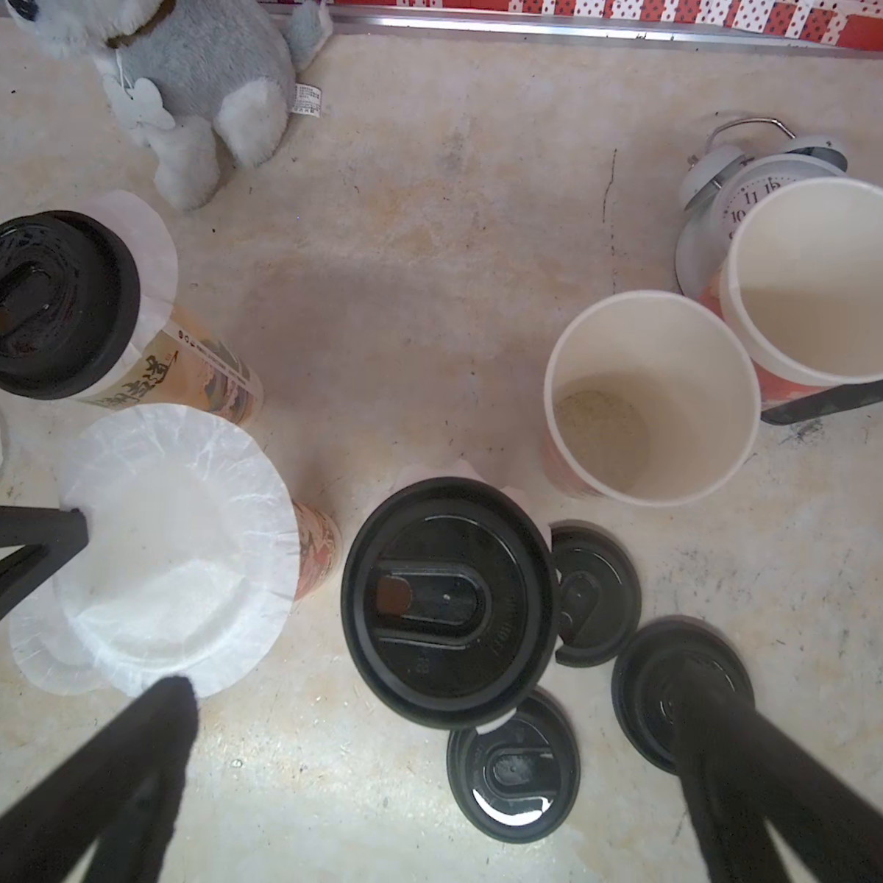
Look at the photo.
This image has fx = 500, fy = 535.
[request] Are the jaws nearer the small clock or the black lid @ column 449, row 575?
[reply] The black lid
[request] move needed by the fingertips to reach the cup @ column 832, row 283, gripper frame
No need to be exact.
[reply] 8 in right, 2 in up, 7 in forward
